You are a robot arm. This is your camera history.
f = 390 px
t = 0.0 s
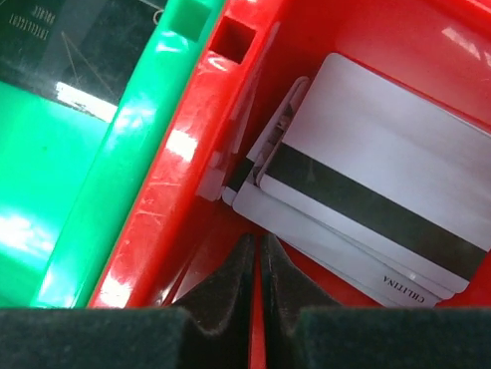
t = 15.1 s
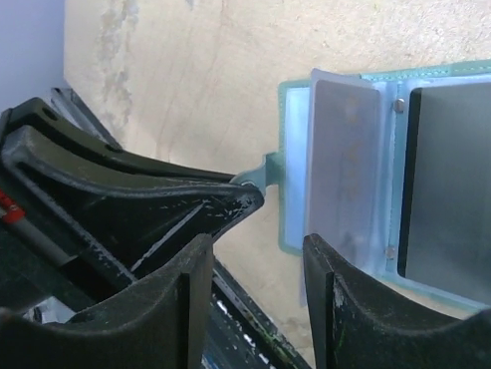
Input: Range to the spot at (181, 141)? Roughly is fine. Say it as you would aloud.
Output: three hundred forty-seven millimetres
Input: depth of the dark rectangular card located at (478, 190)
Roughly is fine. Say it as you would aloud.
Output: one hundred forty-nine millimetres
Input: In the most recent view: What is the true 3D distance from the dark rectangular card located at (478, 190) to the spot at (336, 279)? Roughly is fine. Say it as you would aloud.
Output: ninety-one millimetres
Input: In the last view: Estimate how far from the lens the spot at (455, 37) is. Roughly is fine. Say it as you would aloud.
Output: one hundred sixty millimetres
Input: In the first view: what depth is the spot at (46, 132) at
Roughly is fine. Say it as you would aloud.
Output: one hundred fifty-five millimetres
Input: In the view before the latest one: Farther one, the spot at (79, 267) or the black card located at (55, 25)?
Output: the black card located at (55, 25)
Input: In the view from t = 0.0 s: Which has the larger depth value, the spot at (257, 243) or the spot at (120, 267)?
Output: the spot at (257, 243)
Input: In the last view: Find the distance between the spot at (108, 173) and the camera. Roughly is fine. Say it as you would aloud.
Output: one hundred seventy-six millimetres
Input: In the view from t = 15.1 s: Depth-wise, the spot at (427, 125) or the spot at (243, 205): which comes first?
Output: the spot at (427, 125)
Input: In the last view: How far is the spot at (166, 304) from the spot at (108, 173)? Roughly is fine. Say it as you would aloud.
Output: one hundred nine millimetres
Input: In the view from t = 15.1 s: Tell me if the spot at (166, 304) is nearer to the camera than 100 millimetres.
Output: yes
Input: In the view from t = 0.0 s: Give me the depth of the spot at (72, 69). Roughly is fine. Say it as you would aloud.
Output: one hundred forty-five millimetres
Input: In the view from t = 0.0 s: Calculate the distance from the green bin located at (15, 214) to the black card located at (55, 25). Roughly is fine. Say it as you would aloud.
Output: seventy-five millimetres
